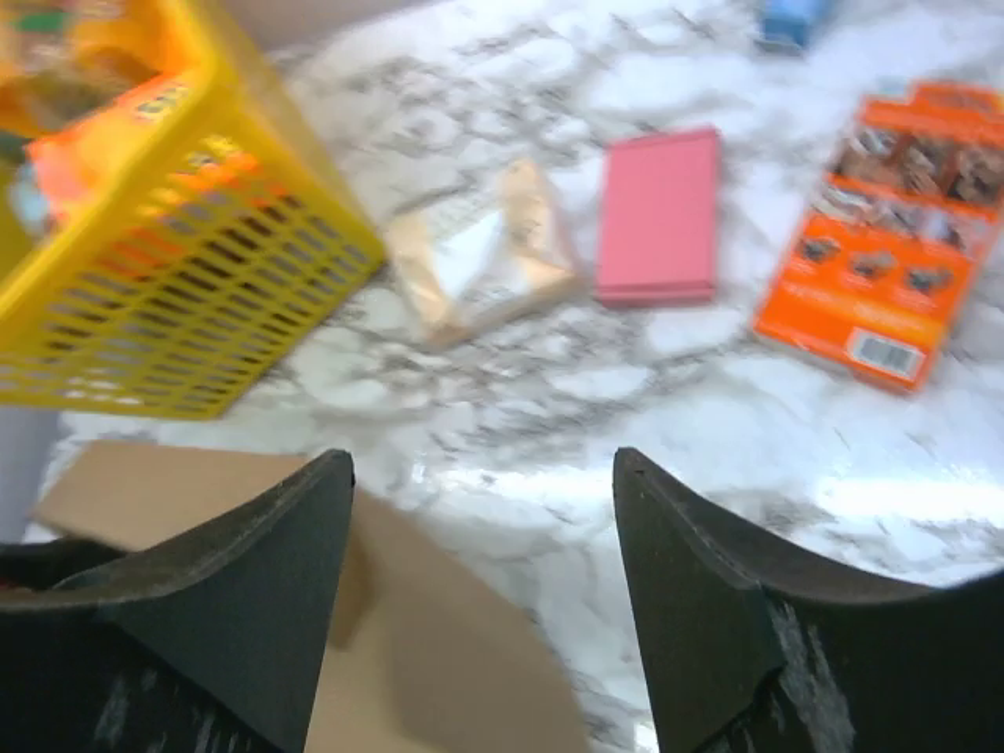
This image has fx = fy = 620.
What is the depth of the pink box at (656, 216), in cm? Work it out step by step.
Actual size ≈ 12.2 cm
Edge pixels: (654, 303), (659, 135)
Size in the image = √((659 - 654)² + (303 - 135)²) = 168 px
Distance = focal length × actual size / size in the image = 620 × 12.2 / 168 = 45.0 cm
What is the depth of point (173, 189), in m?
0.387
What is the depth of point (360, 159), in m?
0.597
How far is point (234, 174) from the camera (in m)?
0.409
